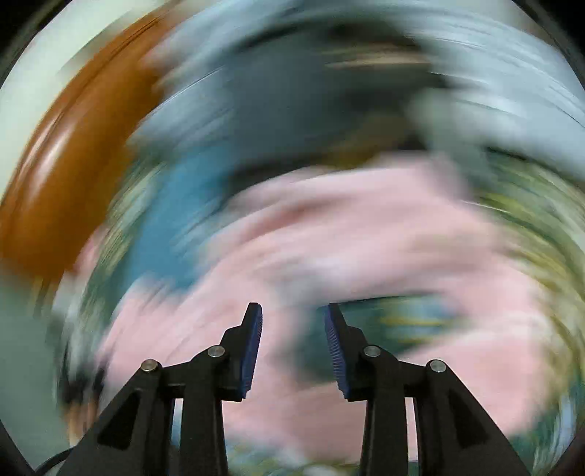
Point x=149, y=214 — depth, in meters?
The camera is 0.485 meters from point x=149, y=214.
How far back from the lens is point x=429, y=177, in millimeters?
Somewhere near 218 millimeters.
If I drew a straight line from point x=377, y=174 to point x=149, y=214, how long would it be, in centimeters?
approx 52.8 centimeters
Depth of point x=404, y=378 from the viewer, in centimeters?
Somewhere near 6.3 centimeters.
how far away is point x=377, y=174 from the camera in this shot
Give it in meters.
The depth is 0.246 meters.
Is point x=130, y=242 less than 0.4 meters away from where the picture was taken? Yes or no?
No.
